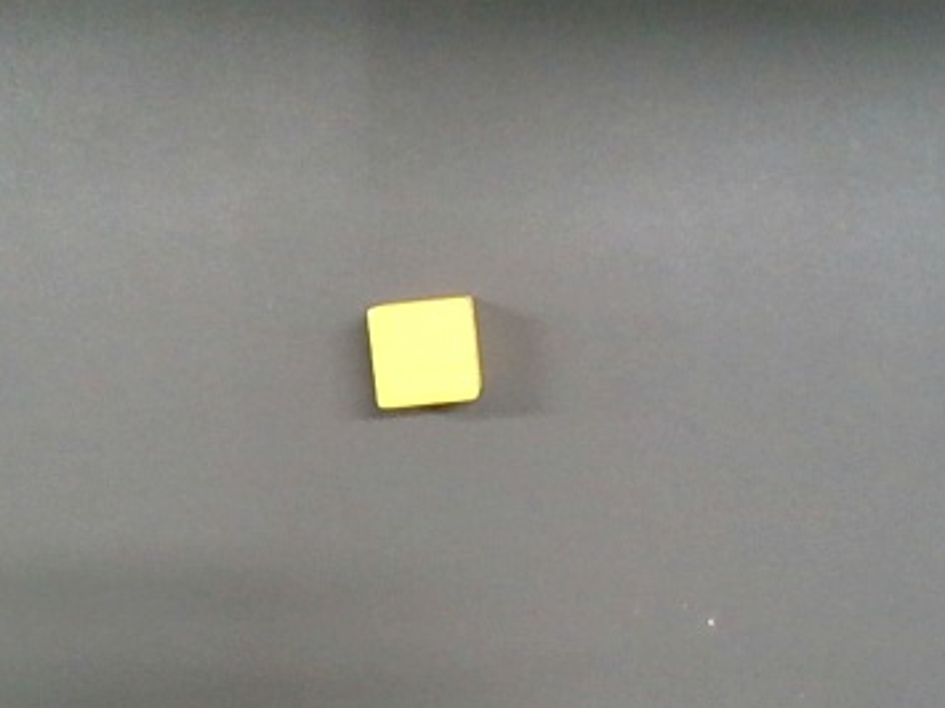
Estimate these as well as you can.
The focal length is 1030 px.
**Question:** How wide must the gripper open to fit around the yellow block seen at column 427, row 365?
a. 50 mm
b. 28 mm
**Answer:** a

